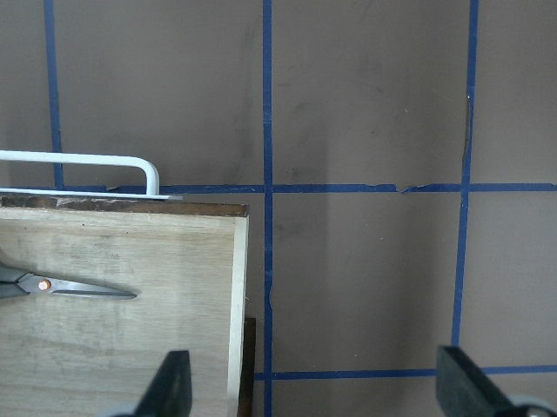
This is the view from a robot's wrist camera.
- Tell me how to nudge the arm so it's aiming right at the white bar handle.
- left by 23 centimetres, then up by 9 centimetres
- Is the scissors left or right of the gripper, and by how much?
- left by 24 centimetres
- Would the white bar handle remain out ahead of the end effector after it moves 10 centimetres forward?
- yes
